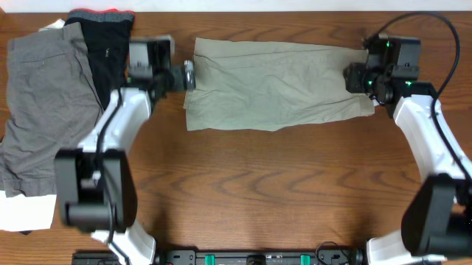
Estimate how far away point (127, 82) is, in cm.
63.4
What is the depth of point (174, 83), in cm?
80.2
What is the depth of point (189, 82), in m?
0.815
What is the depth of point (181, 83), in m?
0.799
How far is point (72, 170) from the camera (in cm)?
45.6
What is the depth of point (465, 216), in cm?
46.6
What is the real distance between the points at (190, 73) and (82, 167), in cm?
38.7
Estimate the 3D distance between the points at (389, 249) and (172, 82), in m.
0.566
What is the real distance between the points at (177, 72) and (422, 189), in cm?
55.9
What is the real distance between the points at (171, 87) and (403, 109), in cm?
50.2
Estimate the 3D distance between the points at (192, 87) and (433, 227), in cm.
57.4
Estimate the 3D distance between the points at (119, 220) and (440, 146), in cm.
46.7
